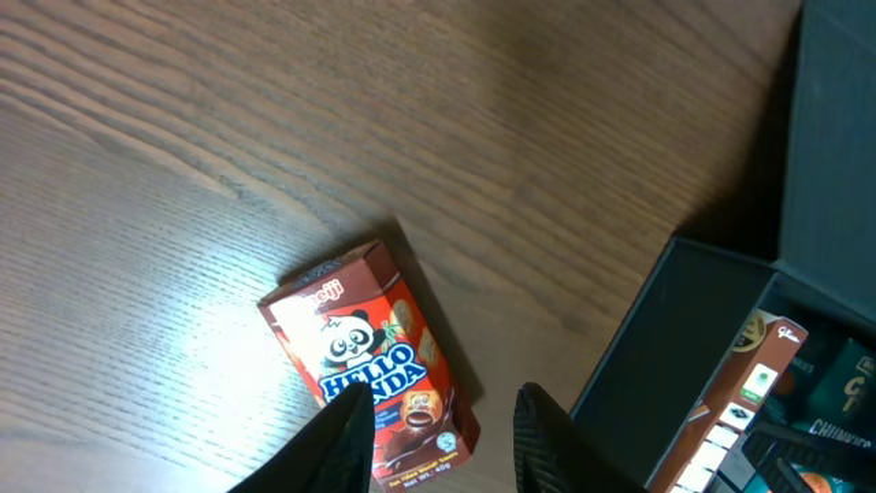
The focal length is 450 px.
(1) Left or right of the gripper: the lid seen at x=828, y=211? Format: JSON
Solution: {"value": "right"}
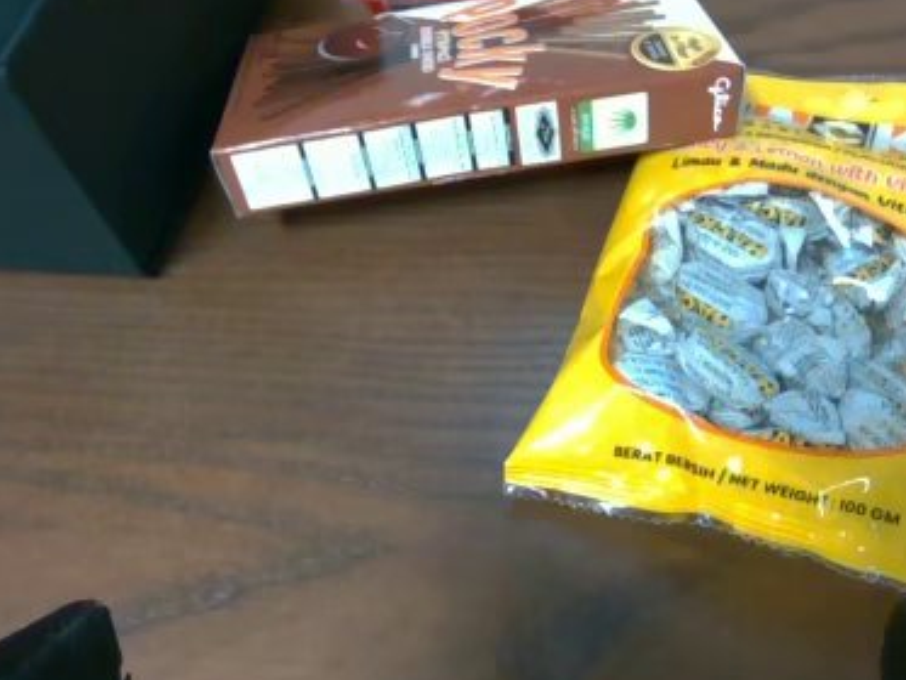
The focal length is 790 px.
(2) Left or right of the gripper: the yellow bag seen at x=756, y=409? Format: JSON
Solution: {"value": "right"}
